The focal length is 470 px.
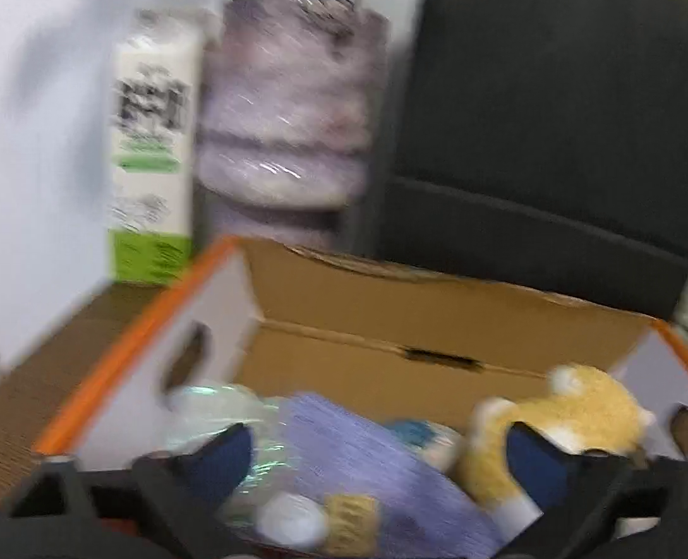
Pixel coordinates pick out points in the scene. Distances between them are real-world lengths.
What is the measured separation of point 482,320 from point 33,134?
532 millimetres

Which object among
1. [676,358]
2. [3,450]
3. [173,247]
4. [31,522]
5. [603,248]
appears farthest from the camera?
[173,247]

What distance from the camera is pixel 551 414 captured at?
0.197 meters

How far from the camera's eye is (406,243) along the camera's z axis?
0.332m

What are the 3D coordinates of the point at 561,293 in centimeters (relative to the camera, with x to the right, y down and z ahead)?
(16.1, 0.9, 32.5)

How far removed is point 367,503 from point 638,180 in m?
0.279

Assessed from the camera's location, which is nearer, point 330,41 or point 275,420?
point 275,420

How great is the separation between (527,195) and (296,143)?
161 millimetres

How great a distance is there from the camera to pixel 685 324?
0.343m

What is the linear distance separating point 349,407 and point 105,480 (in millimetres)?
212

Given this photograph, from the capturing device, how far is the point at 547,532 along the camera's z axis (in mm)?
63

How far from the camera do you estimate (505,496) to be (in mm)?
179

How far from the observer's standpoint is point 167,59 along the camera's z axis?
314 millimetres

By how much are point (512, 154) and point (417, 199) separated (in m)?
0.073

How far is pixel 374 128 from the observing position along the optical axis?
13.33 inches

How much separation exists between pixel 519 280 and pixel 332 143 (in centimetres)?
16.5

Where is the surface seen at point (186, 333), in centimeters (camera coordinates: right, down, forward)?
(-8.5, 2.8, 24.3)

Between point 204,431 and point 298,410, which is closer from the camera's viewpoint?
point 204,431

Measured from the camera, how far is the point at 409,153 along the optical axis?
1.019 ft

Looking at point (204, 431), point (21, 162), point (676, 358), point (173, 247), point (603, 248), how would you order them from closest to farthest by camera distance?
1. point (204, 431)
2. point (676, 358)
3. point (603, 248)
4. point (173, 247)
5. point (21, 162)

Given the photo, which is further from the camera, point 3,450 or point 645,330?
point 645,330

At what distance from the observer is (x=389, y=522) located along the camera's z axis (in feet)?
0.614

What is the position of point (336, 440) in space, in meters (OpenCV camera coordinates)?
(-0.005, 0.081, 0.229)
